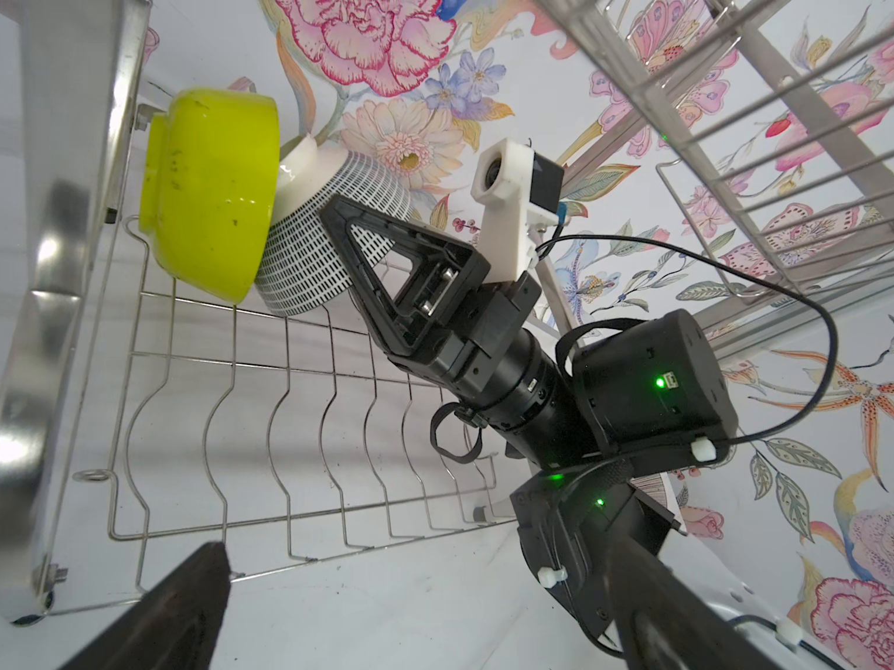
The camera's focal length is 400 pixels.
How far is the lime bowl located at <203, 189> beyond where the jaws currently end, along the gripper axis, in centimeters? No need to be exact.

Around 13 cm.

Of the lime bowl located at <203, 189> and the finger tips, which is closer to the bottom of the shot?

The finger tips.

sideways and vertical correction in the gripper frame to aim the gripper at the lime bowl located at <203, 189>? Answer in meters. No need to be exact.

0.10 m left, then 0.06 m up.

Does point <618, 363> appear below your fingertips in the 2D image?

No.

